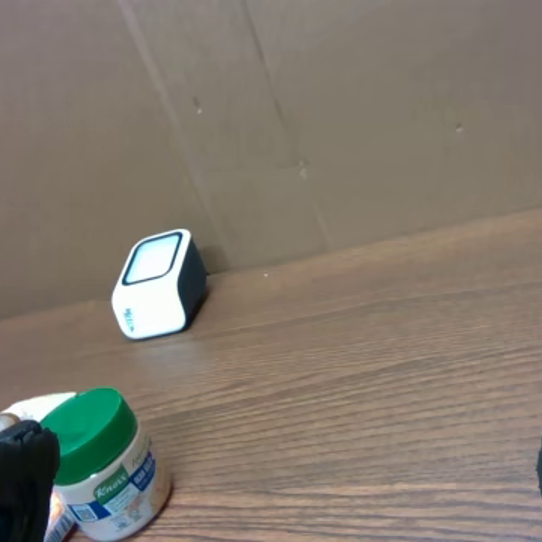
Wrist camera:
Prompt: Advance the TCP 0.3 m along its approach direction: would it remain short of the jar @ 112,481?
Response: no

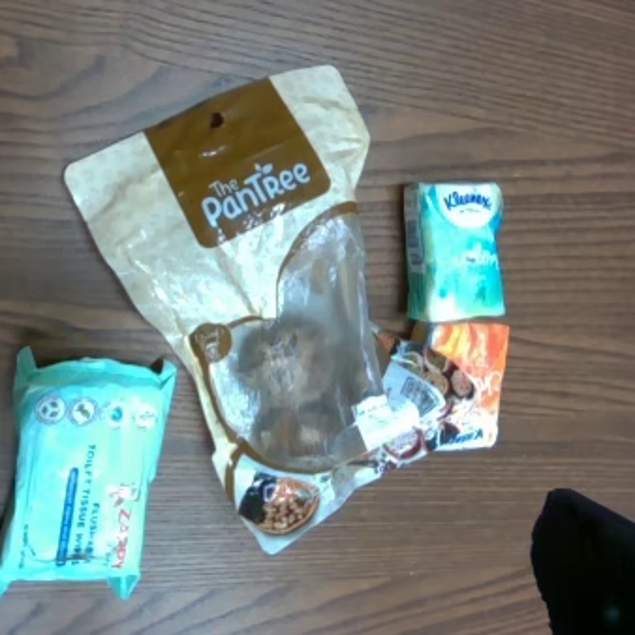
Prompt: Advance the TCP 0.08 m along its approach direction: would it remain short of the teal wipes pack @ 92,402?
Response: yes

